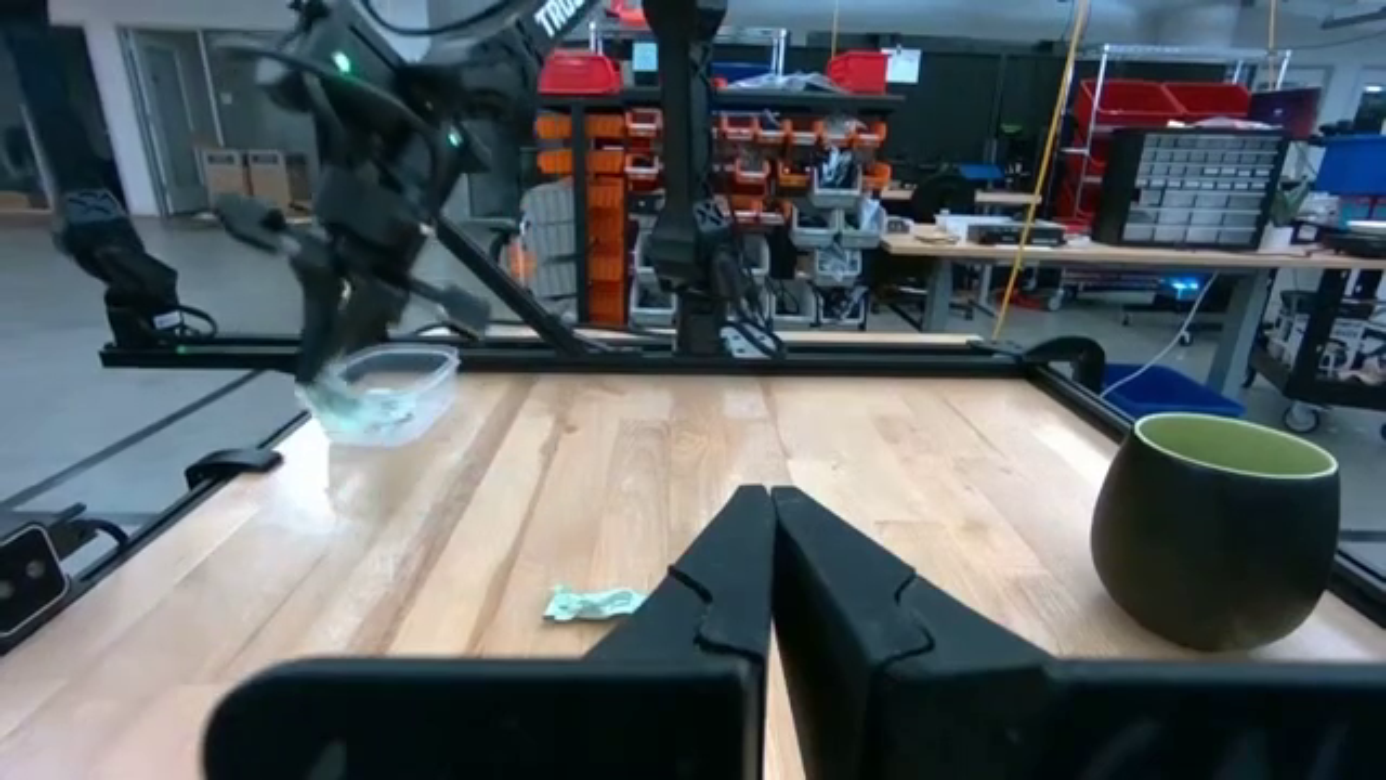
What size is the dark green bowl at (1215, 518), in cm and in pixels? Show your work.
Physical size ≈ 12.4 cm
Edges: (1186, 644), (1242, 421)
Size in the image = √((1242 − 1186)² + (644 − 421)²) = 230 px
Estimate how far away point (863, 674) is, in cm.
6.0
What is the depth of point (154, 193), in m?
4.74
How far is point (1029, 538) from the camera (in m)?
0.47
